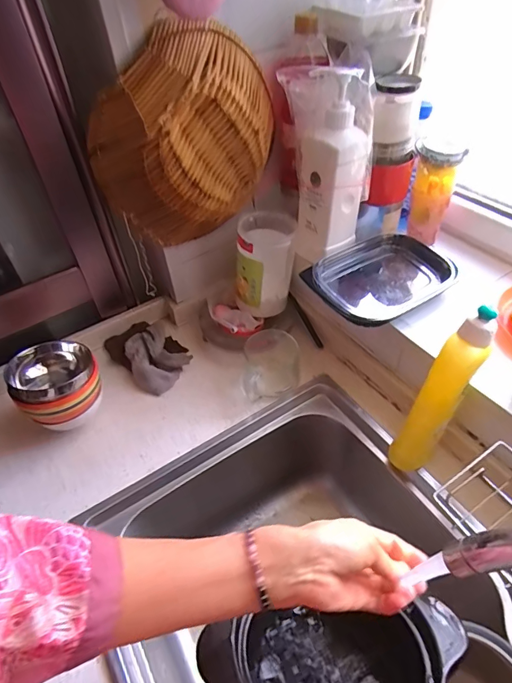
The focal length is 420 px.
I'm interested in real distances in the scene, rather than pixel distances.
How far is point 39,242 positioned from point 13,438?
42.4cm

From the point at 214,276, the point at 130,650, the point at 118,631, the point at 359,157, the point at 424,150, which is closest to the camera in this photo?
the point at 118,631

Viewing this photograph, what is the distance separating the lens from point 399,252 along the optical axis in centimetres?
72.6

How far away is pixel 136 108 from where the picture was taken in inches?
21.83

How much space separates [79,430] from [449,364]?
21.49 inches

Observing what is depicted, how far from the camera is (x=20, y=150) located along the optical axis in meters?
0.687

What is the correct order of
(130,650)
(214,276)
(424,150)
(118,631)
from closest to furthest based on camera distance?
(118,631) → (130,650) → (424,150) → (214,276)

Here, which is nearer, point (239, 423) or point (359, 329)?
point (239, 423)

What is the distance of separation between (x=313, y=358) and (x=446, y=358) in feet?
1.007

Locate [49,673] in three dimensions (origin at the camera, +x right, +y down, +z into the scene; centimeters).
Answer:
(-14.8, 23.8, 30.7)

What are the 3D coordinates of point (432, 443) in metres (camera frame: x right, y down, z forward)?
(0.227, 0.130, 0.548)

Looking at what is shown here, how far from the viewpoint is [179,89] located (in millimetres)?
536

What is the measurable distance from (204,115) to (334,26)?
0.277 m

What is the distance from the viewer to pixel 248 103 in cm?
61.0

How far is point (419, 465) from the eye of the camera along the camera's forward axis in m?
0.575

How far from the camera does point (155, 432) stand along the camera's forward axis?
675 mm

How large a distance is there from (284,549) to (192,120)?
532mm

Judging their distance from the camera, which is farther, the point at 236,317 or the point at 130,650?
the point at 236,317

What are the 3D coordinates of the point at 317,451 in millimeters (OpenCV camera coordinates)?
(104, 186, 719)

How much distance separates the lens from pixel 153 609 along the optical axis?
0.309 meters

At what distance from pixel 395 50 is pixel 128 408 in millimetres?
672

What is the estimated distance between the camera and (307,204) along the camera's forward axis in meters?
0.688
